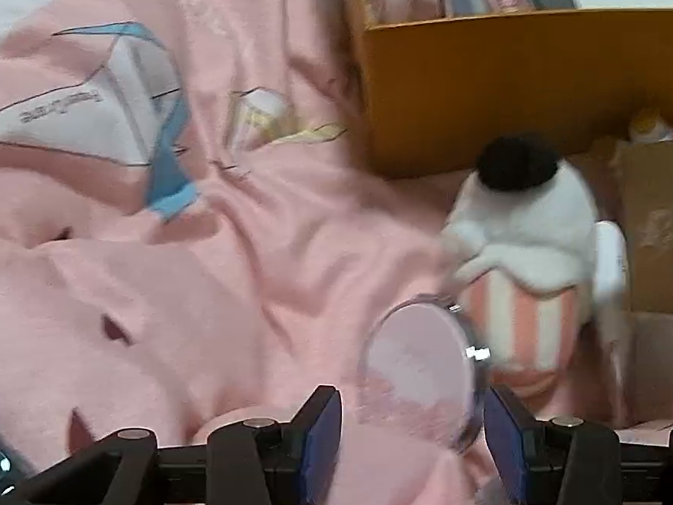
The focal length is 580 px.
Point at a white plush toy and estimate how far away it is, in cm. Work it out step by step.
Position in the image: (518, 233)
Opposite edges: (452, 262), (594, 269)
Apparent size = sqrt((594 - 452)^2 + (269 - 262)^2) = 142 px
Physical size ≈ 6.1 cm
Depth = focal length * physical size / apparent size = 580 * 6.1 / 142 = 24.9 cm
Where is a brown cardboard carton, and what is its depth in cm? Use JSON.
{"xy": [667, 181], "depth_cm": 15.3}
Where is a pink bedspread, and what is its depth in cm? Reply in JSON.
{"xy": [31, 59], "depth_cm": 20.2}
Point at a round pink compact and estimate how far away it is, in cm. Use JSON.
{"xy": [423, 372], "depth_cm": 22.2}
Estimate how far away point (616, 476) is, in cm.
8.0
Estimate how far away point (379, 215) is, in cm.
30.0
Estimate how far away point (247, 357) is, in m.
0.23
